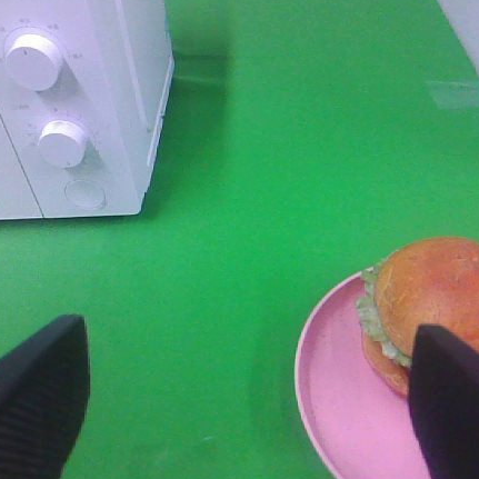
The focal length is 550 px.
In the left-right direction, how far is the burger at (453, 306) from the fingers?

121 mm right.

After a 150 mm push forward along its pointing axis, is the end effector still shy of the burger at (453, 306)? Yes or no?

Yes.

